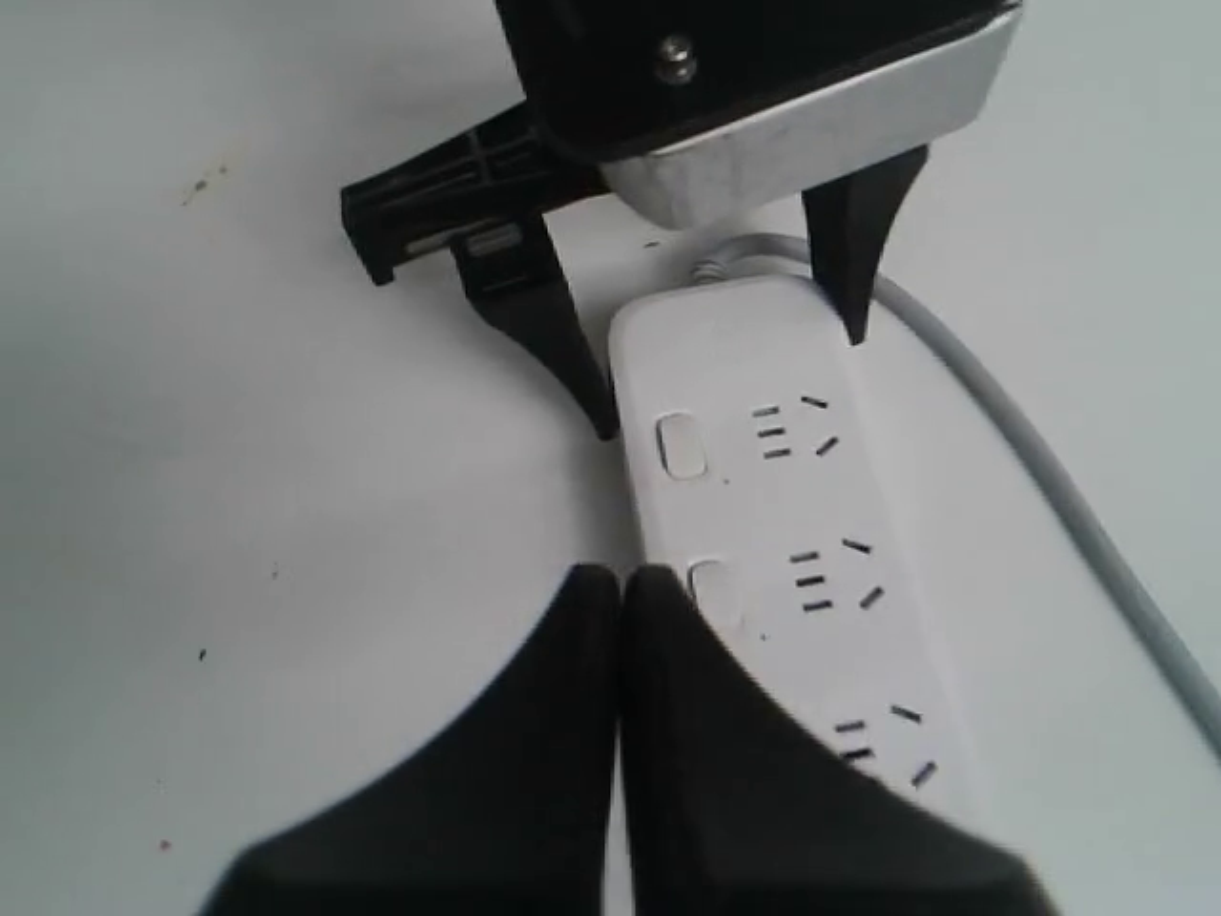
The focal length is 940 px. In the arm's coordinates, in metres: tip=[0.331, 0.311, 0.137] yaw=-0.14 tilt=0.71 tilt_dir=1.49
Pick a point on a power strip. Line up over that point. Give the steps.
Power strip: pixel (760, 504)
Going straight down, the gripper lands at: (628, 724)
Offset right in the image ≈ 0.035 m
Offset up in the image ≈ 0.055 m
Image right, in the arm's axes = (cos(yaw), sin(yaw)) = (cos(-0.14), sin(-0.14)) = (0.990, -0.140)
Image up, in the arm's axes = (-sin(yaw), cos(yaw)) = (0.140, 0.990)
Move = offset right × image right + offset up × image up = 0.035 × (0.990, -0.140) + 0.055 × (0.140, 0.990) = (0.042, 0.050) m
Target = tip + move = (0.331, 0.311) + (0.042, 0.050) = (0.373, 0.361) m
Distance to move = √(0.042² + 0.050²) = 0.065 m
Lined up before the move (within 0.02 m)? 0.065 ≥ 0.02, so no
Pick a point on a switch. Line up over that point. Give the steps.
Switch: pixel (680, 443)
Going straight down, the gripper lands at: (628, 724)
Offset right in the image ≈ 0.014 m
Offset up in the image ≈ 0.073 m
Image right, in the arm's axes = (cos(yaw), sin(yaw)) = (cos(-0.14), sin(-0.14)) = (0.990, -0.140)
Image up, in the arm's axes = (-sin(yaw), cos(yaw)) = (0.140, 0.990)
Move = offset right × image right + offset up × image up = 0.014 × (0.990, -0.140) + 0.073 × (0.140, 0.990) = (0.024, 0.070) m
Target = tip + move = (0.331, 0.311) + (0.024, 0.070) = (0.355, 0.381) m
Distance to move = √(0.024² + 0.070²) = 0.074 m
Lined up before the move (within 0.02 m)? 0.074 ≥ 0.02, so no
